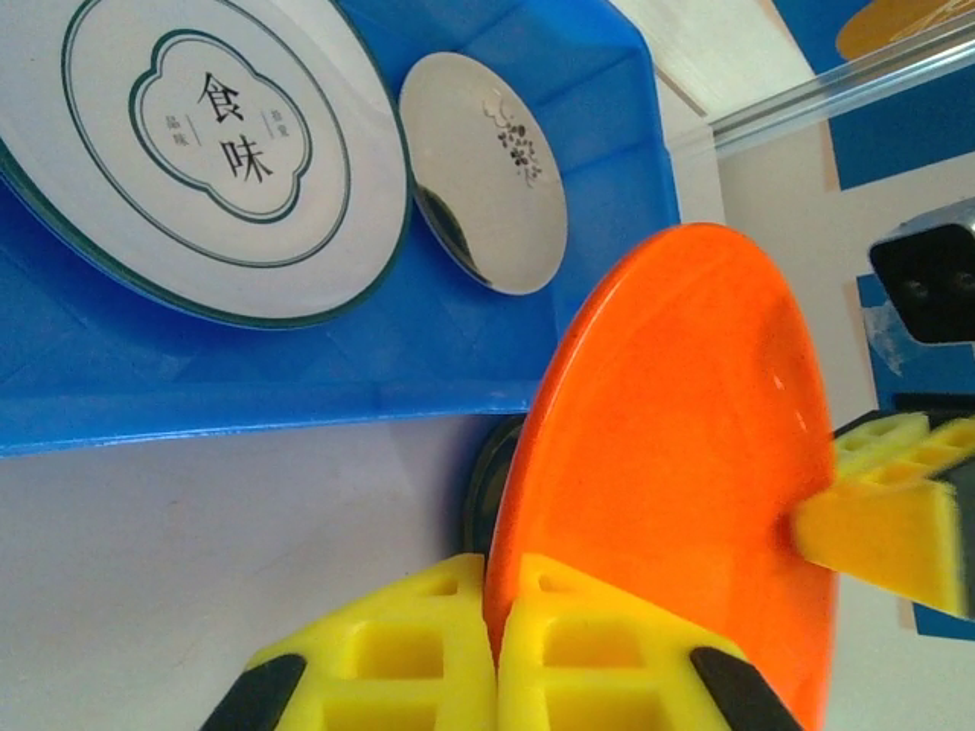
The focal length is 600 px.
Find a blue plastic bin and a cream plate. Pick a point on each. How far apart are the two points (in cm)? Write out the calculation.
Blue plastic bin: pixel (102, 366), depth ≈ 20.7 cm
Cream plate: pixel (489, 183), depth ≈ 38.7 cm
Difference in the image plane ≈ 17.9 cm
Depth difference = 38.7 − 20.7 = 18.0 cm
Straight-line distance = √(difference in the image plane² + depth difference²) = √(17.9² + 18.0²) = 25.4 cm
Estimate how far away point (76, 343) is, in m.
0.20
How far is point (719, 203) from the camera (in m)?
0.77
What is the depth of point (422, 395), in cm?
19.3
